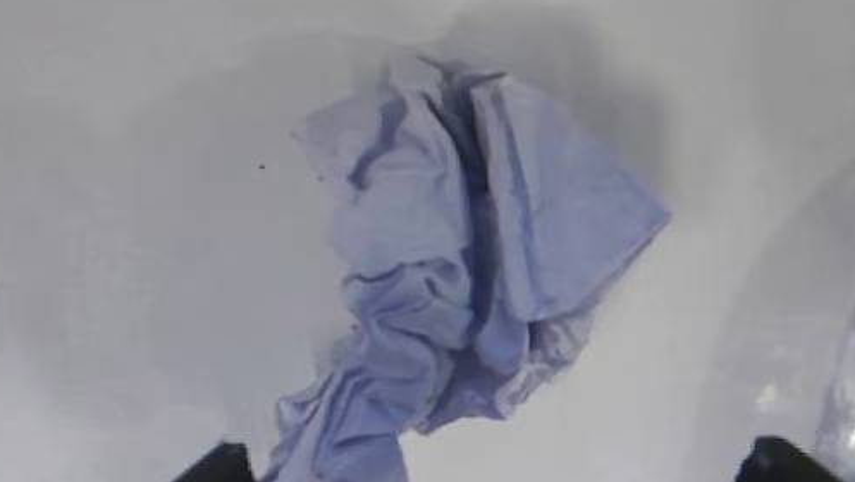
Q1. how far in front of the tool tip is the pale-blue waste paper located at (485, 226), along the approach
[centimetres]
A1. 3.6 centimetres

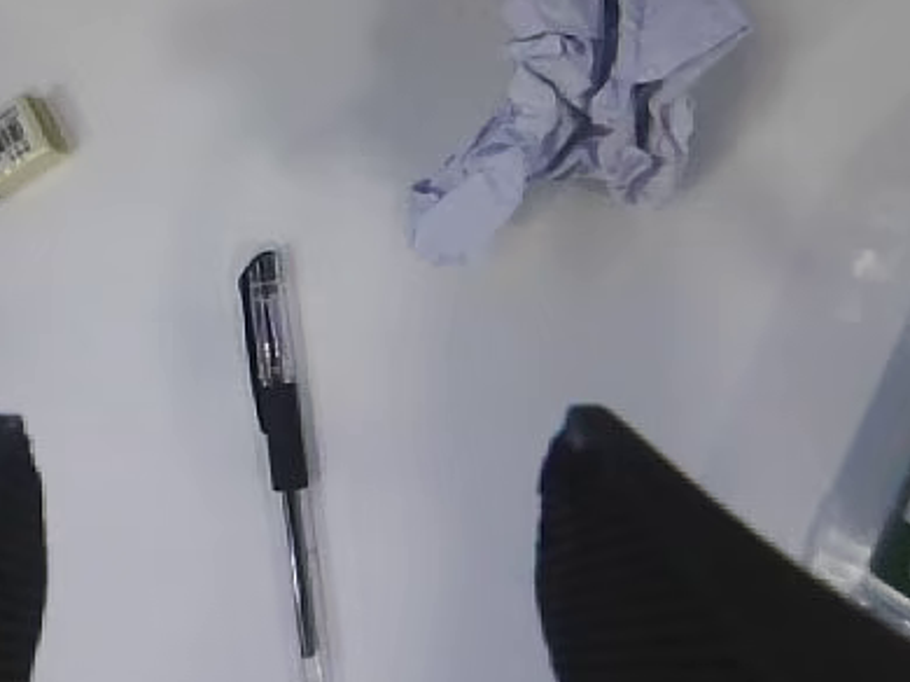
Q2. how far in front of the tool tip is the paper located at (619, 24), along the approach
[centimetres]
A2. 17.2 centimetres

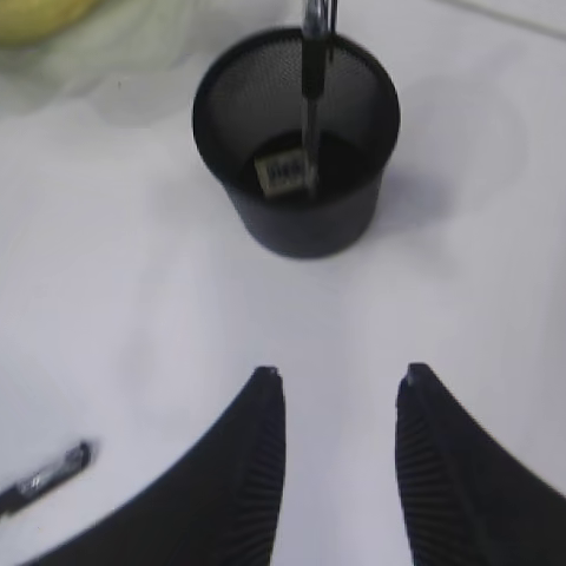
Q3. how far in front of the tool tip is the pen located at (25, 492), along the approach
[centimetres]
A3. 12.3 centimetres

